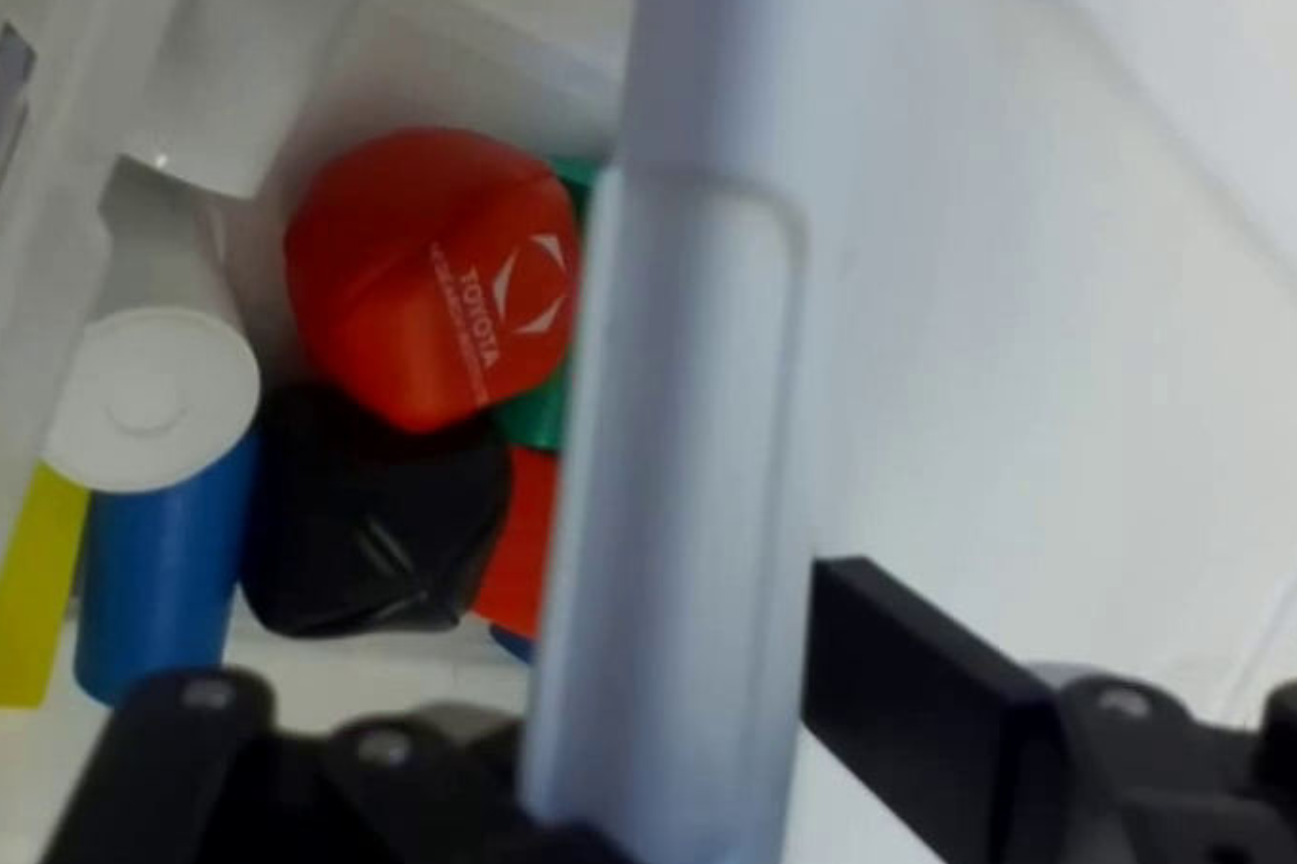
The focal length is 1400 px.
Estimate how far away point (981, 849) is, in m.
0.111
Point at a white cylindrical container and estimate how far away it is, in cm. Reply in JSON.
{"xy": [159, 391], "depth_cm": 25.7}
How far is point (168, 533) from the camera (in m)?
0.277
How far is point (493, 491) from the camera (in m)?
0.294
